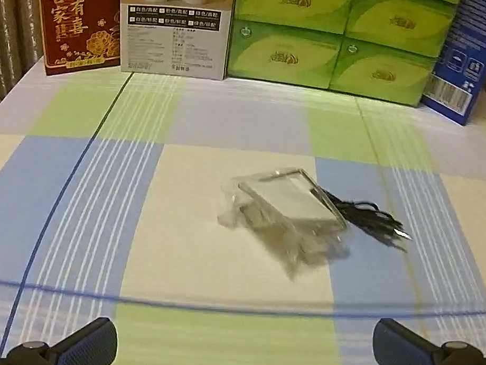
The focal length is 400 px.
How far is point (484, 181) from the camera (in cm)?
40.3
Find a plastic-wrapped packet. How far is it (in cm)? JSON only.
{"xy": [281, 206], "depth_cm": 26.8}
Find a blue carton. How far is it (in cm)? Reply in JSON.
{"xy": [460, 74], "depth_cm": 45.1}
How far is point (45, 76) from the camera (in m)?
0.43
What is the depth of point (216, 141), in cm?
37.7
